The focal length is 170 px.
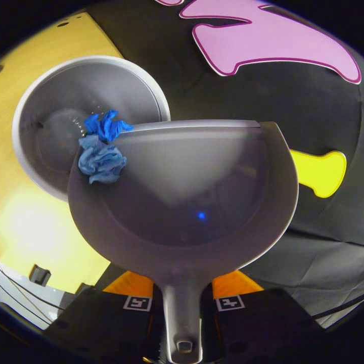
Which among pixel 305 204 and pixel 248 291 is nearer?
pixel 248 291

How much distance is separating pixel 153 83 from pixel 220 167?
178 mm

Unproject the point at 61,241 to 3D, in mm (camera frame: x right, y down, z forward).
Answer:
(-367, 202, 358)

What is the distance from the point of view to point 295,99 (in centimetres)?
19.2

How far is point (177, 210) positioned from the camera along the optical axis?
0.15m

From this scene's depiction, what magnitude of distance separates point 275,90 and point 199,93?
7.10 inches

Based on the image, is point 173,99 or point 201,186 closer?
point 201,186

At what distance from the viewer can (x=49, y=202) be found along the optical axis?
334 mm

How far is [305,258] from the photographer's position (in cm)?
42.7

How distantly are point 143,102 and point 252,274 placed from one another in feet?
2.53

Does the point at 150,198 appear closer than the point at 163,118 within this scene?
Yes

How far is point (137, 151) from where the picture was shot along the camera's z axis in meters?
0.16

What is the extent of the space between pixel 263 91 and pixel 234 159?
20.3 centimetres

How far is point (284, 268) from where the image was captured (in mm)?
475

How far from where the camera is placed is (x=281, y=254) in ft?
1.54

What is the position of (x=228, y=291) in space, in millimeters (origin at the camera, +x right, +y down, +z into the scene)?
(28, 73, 71)

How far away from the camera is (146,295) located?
7.1cm

